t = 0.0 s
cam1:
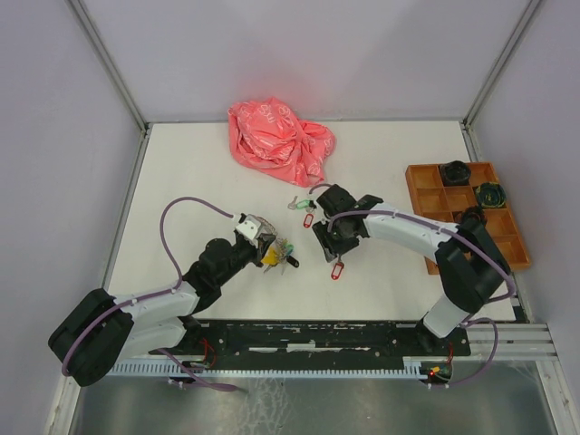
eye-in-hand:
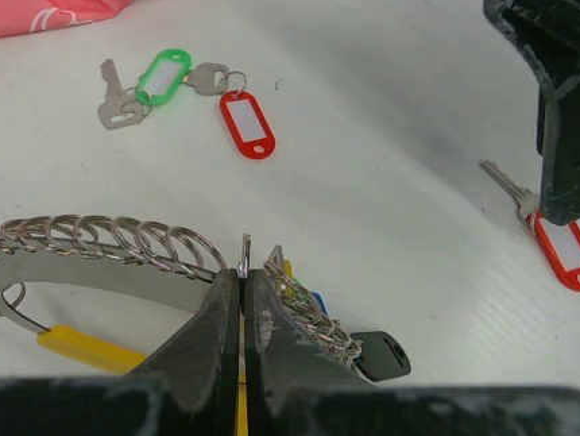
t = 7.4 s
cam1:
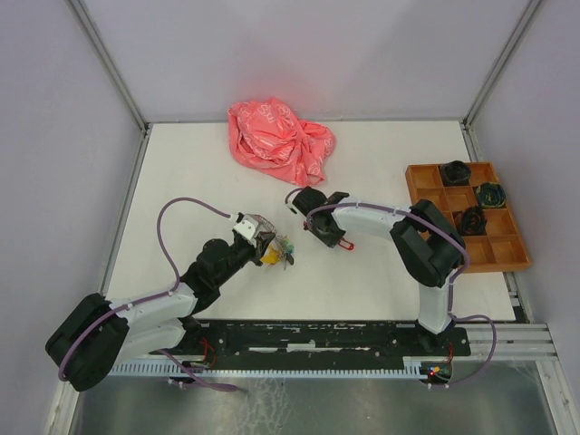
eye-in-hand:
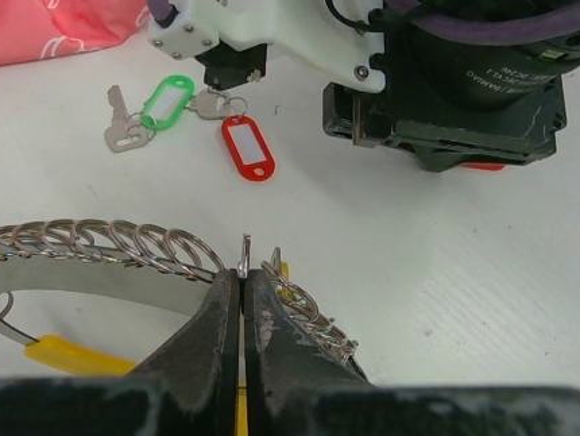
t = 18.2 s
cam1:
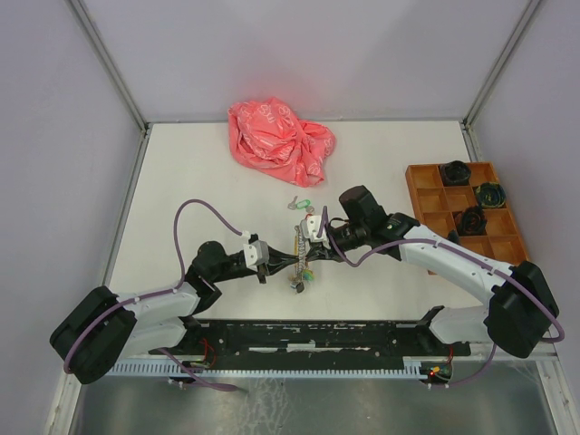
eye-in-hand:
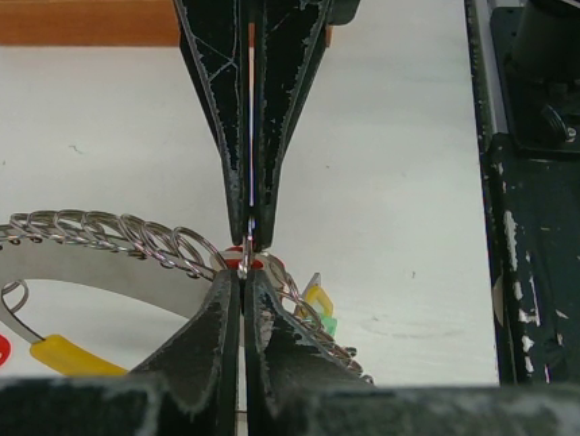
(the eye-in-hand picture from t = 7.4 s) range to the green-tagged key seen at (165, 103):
316 millimeters
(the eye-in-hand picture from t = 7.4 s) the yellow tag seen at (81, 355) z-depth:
227 millimeters
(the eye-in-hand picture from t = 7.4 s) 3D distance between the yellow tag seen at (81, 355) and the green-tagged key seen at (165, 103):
159 millimeters
